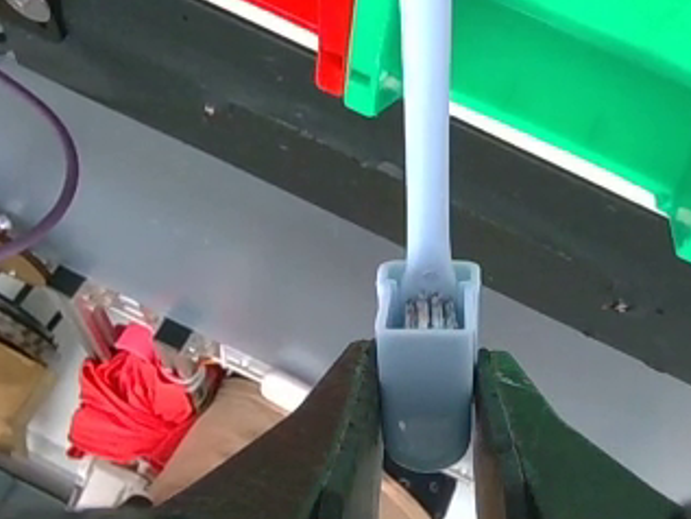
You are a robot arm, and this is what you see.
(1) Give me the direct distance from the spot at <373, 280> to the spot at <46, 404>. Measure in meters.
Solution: ~1.929 m
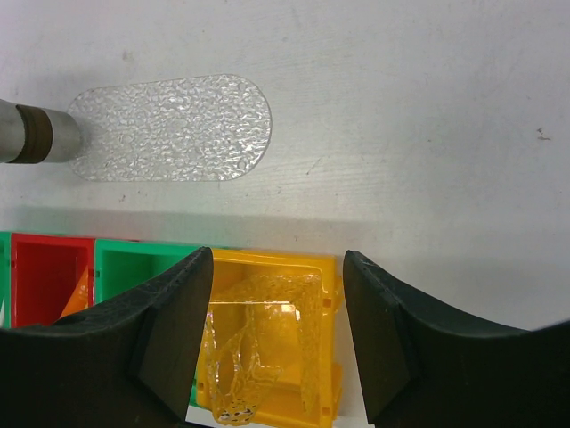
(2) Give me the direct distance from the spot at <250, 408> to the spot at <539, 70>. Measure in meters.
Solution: ~0.376 m
